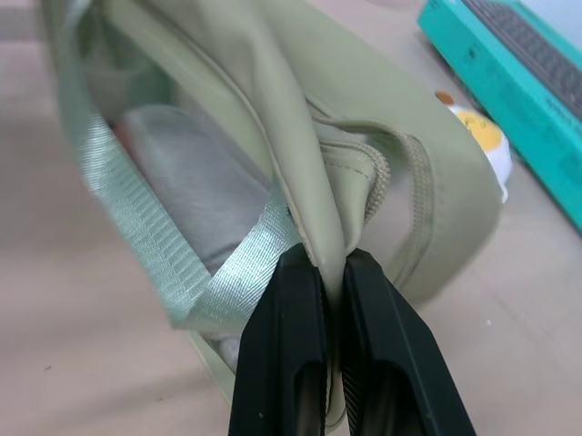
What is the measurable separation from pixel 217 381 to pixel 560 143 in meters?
0.36

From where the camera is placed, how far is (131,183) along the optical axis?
0.15 metres

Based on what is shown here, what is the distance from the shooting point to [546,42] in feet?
1.44

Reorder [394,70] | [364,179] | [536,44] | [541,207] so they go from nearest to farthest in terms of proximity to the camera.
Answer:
[364,179]
[394,70]
[541,207]
[536,44]

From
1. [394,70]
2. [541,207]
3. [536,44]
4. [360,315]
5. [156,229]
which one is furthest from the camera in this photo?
[536,44]

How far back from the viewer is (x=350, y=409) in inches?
2.76

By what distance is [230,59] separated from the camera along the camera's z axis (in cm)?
11.0

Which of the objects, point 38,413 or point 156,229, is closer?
point 156,229

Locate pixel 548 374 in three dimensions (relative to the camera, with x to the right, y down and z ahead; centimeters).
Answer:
(17.9, 10.8, 24.4)

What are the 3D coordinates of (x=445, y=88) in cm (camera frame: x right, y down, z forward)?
(19.5, -15.9, 44.0)

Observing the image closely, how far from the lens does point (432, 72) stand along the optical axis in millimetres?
458

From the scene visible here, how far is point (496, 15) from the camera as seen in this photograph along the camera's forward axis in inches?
17.98

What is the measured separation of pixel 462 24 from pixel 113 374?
0.50m

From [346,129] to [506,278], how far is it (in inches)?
9.78

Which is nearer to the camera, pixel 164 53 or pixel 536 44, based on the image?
pixel 164 53

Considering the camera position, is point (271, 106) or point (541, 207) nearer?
point (271, 106)

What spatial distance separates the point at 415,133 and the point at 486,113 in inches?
15.09

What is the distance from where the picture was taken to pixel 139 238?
142mm

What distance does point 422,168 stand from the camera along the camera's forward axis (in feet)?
0.30

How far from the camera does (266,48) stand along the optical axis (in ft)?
0.32

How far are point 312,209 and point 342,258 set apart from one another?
1.2 cm

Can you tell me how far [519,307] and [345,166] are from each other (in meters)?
0.25

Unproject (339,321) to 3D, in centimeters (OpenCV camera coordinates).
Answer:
(1.1, 2.2, 7.7)
